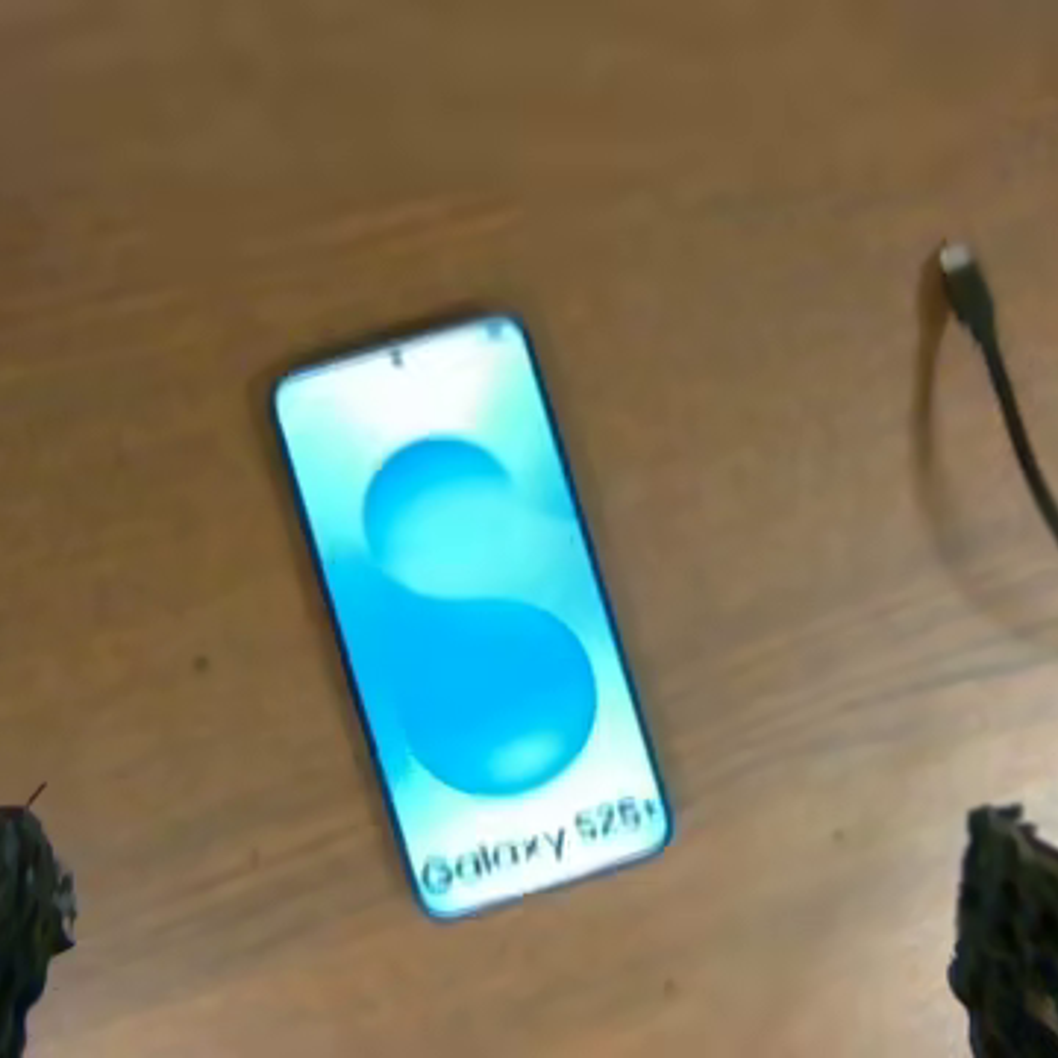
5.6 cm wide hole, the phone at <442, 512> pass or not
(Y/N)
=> N
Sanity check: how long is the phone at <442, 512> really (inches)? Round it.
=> approximately 6 in
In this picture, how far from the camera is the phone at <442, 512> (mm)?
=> approximately 267 mm
